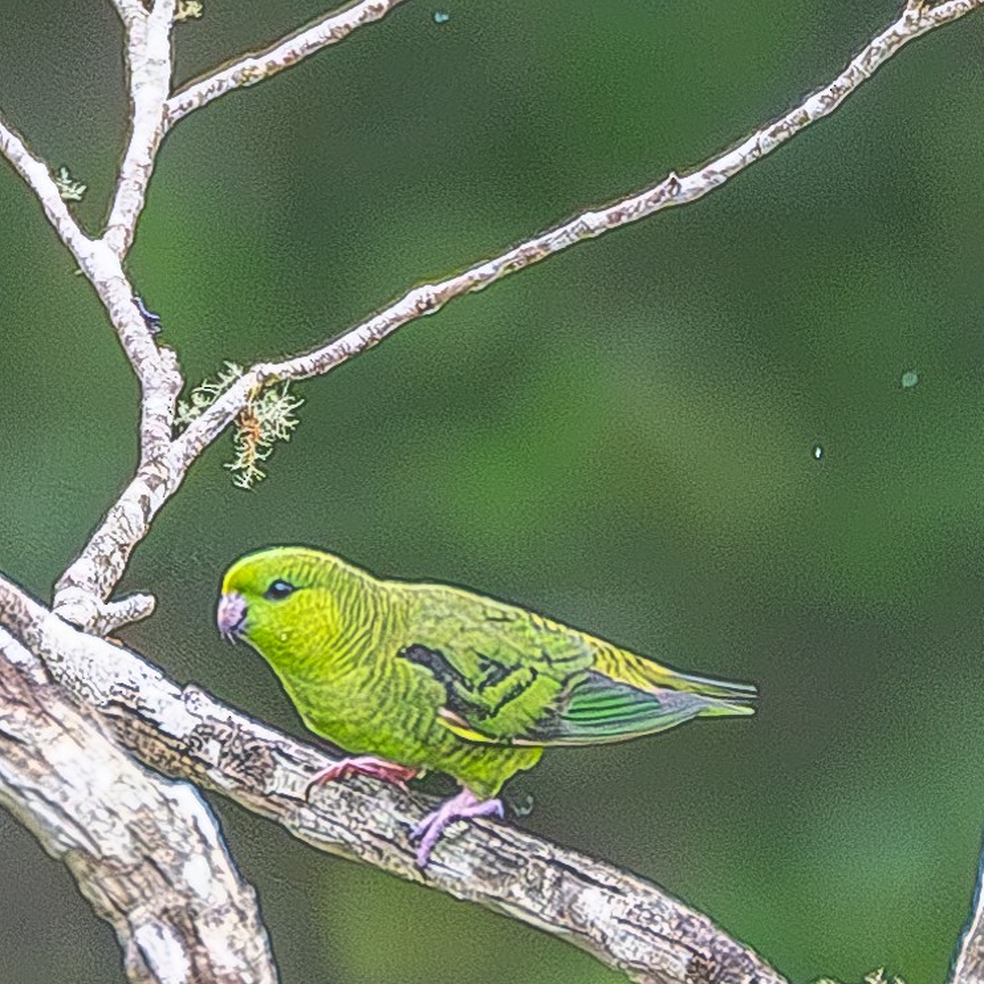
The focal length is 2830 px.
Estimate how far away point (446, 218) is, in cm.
92.9
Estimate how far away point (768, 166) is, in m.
0.94
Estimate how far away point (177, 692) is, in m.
0.86
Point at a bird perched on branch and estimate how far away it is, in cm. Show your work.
Pixel: (446, 679)
Edge pixels: (222, 626), (748, 712)
Span in the image = √((748 - 222)² + (712 - 626)²) = 533 px
True span ≈ 16.0 cm
Depth = focal length × true span / span in the image = 2830 × 16.0 / 533 = 85.0 cm
